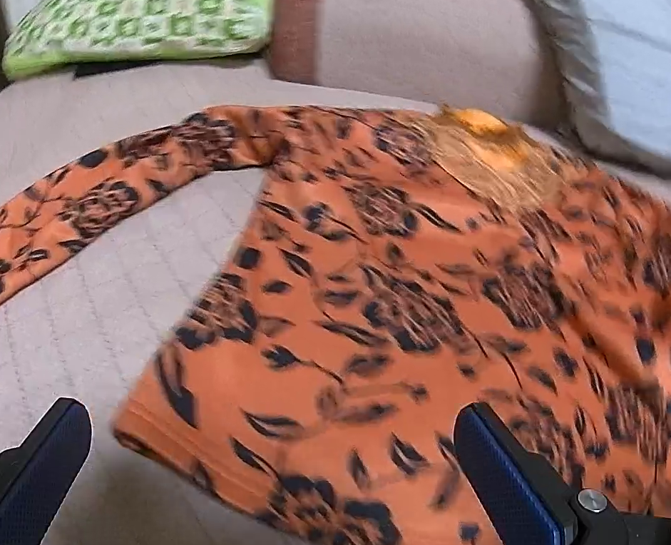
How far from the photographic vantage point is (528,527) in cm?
7.2

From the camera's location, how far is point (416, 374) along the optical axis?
0.257m

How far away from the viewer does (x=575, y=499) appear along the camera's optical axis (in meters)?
0.070

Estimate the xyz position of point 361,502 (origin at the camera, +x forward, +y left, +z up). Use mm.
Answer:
(193, -16, -111)

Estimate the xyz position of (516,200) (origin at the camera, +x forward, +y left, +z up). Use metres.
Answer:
(0.443, -0.197, 0.078)

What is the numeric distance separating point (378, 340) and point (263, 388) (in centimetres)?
8.0

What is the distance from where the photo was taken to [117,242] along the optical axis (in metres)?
0.325

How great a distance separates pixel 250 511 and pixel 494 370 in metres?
0.171

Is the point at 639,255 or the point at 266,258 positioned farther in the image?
the point at 639,255

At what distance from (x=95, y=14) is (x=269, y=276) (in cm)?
64.0

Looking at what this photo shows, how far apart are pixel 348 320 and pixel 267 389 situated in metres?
0.076

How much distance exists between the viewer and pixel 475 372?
0.860 ft

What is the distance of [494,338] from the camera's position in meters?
0.285

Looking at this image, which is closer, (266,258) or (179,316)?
(179,316)

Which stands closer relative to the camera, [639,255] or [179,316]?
[179,316]

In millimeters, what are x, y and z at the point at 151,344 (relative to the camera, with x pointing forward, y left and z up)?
(254, 114, -45)

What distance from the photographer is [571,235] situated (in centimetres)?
40.0

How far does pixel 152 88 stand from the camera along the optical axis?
0.593 metres

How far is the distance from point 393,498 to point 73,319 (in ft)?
0.763

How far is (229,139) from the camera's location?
414 mm

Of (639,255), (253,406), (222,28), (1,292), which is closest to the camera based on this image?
(253,406)

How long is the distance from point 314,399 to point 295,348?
0.125 ft

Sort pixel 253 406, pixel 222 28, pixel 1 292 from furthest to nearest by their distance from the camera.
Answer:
pixel 222 28 > pixel 1 292 > pixel 253 406
